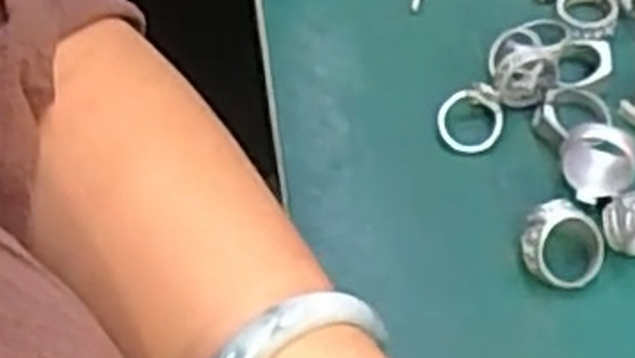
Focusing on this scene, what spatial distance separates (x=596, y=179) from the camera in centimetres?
36.9

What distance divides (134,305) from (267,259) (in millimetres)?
37

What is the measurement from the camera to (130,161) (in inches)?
11.18

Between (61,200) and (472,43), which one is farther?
(472,43)

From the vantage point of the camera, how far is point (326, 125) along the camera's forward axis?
0.388m

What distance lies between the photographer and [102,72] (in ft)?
0.980

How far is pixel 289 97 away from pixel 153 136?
112mm

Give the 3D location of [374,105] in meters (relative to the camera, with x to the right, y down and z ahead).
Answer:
(0.021, -0.027, 0.391)

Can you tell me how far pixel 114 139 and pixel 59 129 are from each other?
1.5 centimetres

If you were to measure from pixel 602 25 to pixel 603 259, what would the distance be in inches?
4.06

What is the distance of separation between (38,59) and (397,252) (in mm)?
145

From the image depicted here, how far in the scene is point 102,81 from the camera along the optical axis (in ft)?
0.975

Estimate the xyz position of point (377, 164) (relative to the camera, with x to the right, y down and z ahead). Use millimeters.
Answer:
(21, -5, 376)

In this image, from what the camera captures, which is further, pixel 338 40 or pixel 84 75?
pixel 338 40

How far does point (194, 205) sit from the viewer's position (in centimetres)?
28.0

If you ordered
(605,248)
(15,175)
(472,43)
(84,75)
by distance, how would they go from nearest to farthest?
(15,175) → (84,75) → (605,248) → (472,43)

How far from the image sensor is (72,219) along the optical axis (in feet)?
0.906

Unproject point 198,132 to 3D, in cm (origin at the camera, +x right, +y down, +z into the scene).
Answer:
(-3.4, -1.3, 29.7)

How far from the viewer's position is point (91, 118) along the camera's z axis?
0.945 ft

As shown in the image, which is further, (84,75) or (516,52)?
(516,52)

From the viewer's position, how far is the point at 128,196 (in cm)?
27.9

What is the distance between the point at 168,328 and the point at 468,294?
12.5 cm

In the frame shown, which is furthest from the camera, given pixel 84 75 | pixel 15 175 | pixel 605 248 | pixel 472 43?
pixel 472 43
